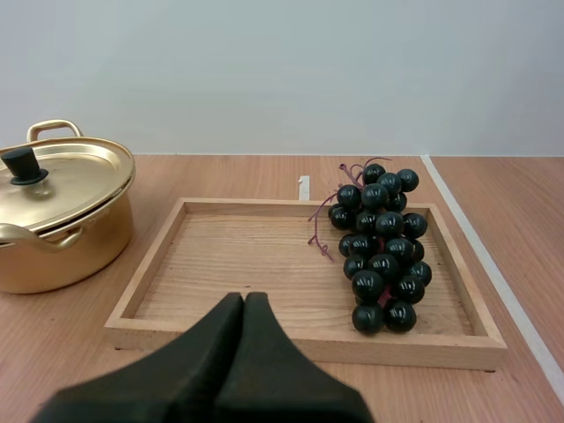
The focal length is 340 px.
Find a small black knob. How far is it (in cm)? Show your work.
Position in the image: (20, 160)
Endpoints: (18, 148), (32, 183)
Apparent size = sqrt((32 - 18)^2 + (183 - 148)^2) = 38 px
Actual size: about 3.0 cm
Distance from the camera = focal length * actual size / apparent size = 340 * 3.0 / 38 = 26.8 cm
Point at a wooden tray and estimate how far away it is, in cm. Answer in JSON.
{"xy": [216, 247], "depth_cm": 31.6}
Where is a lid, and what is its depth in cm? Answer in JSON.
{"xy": [81, 172], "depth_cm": 30.7}
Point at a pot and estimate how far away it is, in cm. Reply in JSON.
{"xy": [65, 209], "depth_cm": 26.3}
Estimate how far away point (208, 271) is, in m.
0.291
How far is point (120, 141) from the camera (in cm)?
48.9
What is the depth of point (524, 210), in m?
0.363
